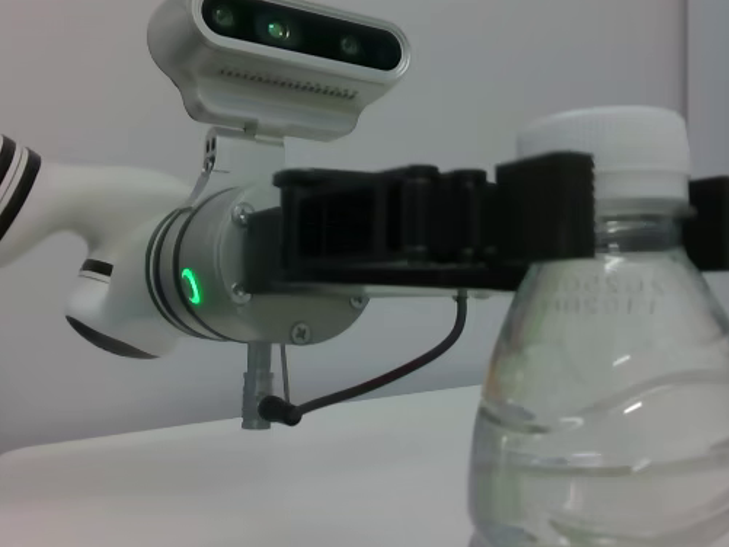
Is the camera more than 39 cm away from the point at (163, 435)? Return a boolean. true
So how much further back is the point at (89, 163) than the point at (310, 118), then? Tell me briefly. 41.1 cm.
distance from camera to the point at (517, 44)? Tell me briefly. About 73.6 cm.
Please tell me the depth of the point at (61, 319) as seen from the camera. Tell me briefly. Roughly 72.6 cm.
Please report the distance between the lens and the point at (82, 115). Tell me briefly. Depth: 69.6 cm.
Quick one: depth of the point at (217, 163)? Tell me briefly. Roughly 29.2 cm.
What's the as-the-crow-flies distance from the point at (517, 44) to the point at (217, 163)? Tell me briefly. roughly 50.4 cm
